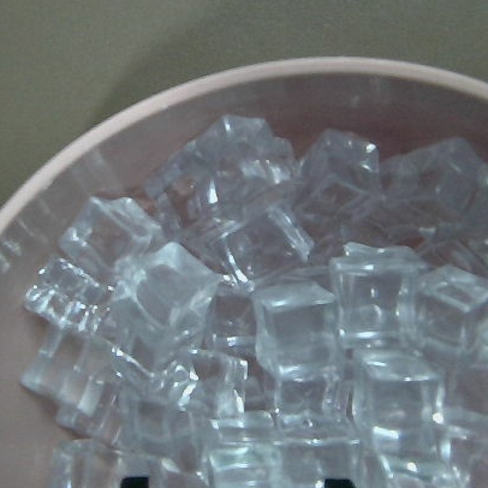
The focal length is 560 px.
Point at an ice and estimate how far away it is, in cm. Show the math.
Position in the image: (450, 313)
Edges: (435, 361), (469, 273)
Size in pixels = √((469 − 435)² + (361 − 273)²) = 94 px
Real size ≈ 2.9 cm
Distance = focal length × real size / size in pixels = 560 × 2.9 / 94 = 17.3 cm
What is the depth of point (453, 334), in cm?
16.2
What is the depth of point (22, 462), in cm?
18.2
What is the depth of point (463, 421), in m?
0.17
